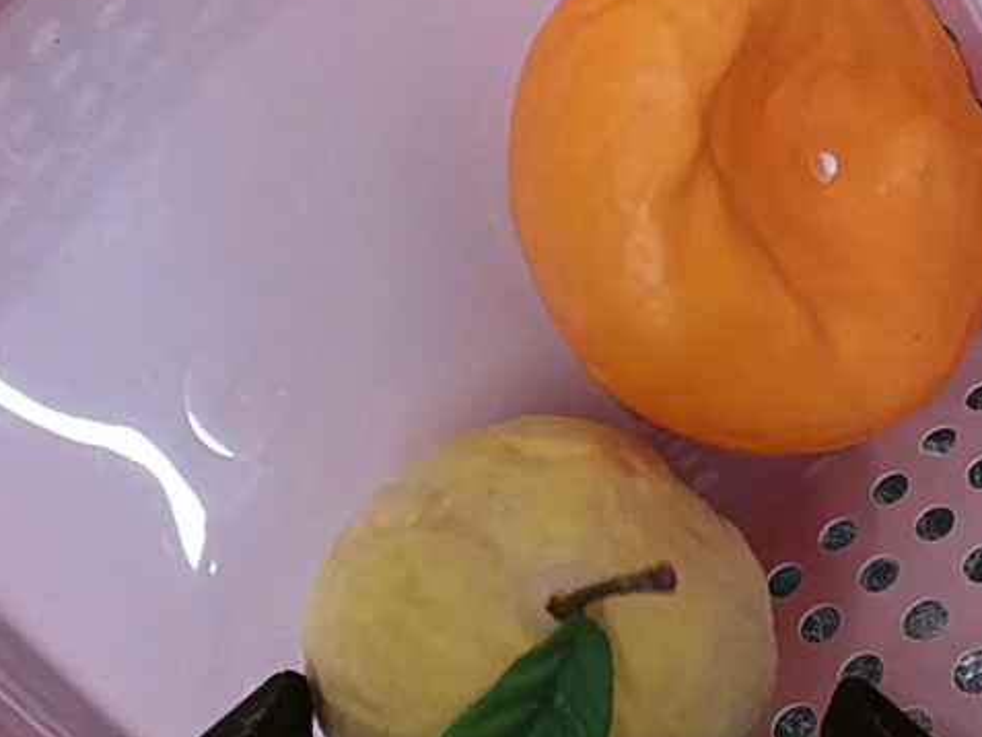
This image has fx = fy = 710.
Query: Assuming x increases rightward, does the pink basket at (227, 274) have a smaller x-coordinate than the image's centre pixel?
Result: yes
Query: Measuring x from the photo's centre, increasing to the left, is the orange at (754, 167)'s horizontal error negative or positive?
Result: negative
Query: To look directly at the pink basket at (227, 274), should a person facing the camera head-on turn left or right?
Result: right
